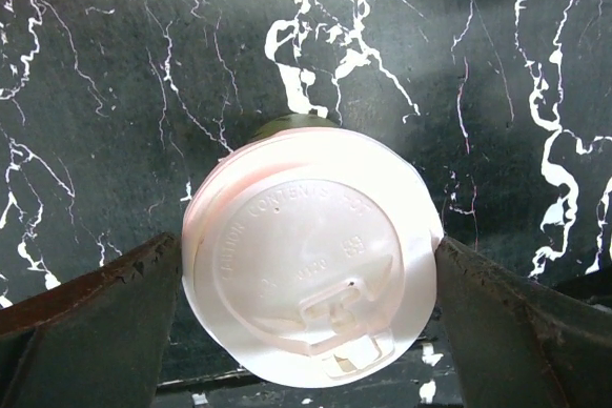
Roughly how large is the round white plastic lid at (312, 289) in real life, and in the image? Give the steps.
Physical size ≈ 8.8 cm
Opposite edges: (312, 128), (312, 387)
Size in the image = 387 - 128 = 259 px
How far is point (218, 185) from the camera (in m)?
0.14
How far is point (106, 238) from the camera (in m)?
0.26
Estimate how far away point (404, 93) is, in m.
0.24
